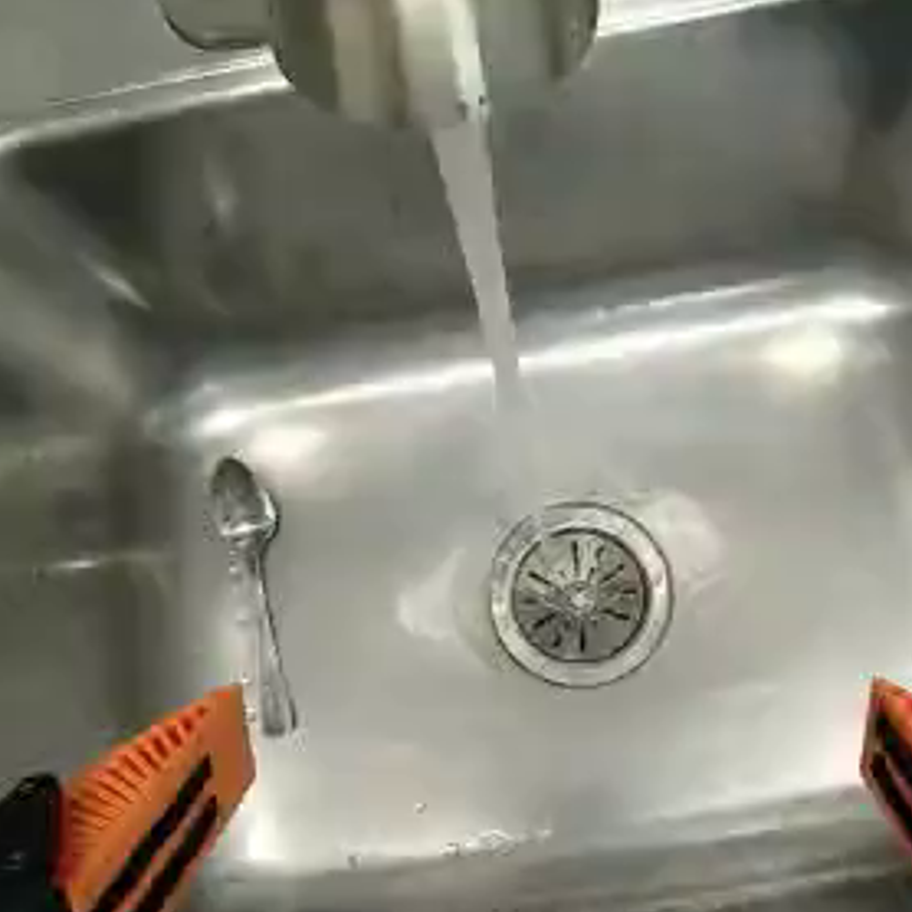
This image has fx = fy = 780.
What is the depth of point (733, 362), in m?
0.494
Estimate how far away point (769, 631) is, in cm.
47.9
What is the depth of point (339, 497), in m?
0.498
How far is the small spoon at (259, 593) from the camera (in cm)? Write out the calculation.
Physical size ≈ 17.3 cm
Edge pixels: (232, 456), (287, 732)
Apparent size = √((287 - 232)² + (732 - 456)²) = 281 px
Distance = focal length · physical size / apparent size = 780 · 17.3 / 281 = 48.0 cm
